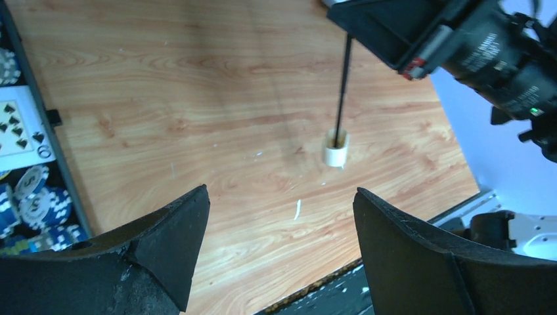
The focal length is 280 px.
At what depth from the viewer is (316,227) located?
455 millimetres

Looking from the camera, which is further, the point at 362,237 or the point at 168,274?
the point at 362,237

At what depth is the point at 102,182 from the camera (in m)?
0.33

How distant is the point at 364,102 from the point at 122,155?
1.543ft

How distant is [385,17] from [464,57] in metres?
0.07

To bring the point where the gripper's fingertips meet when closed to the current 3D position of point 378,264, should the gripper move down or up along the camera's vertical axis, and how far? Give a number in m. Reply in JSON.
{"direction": "down", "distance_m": 0.023}

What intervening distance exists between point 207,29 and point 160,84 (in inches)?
5.39

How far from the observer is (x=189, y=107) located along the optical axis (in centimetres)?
41.2

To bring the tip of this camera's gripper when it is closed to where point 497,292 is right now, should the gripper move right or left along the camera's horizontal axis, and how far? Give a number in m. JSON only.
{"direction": "right", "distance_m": 0.041}

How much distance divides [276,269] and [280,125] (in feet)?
0.75

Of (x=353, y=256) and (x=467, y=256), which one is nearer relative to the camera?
(x=467, y=256)

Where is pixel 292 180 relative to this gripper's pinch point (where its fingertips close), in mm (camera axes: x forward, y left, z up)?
(311, -16, -15)

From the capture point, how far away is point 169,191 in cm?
36.5

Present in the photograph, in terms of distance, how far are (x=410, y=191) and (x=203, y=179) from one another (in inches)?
16.80

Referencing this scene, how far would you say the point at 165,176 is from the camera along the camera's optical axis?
369 mm

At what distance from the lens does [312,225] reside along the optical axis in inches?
17.85

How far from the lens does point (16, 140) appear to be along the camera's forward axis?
272 mm

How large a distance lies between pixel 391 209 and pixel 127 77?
394 mm

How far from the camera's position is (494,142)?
728 mm

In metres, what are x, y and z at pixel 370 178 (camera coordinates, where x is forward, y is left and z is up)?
(0.547, -0.168, -0.036)

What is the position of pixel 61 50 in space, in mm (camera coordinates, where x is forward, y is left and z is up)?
(353, 280, 138)

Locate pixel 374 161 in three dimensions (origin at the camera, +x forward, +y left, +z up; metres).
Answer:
(0.567, -0.182, -0.003)

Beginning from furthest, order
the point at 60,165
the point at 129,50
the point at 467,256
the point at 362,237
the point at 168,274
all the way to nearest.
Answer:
the point at 129,50 > the point at 60,165 > the point at 362,237 > the point at 168,274 > the point at 467,256

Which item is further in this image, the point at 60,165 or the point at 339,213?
the point at 339,213

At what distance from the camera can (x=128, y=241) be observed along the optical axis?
3.12 inches

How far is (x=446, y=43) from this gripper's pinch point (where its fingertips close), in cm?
18.4

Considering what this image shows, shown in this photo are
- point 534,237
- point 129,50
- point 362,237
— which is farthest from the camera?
point 534,237
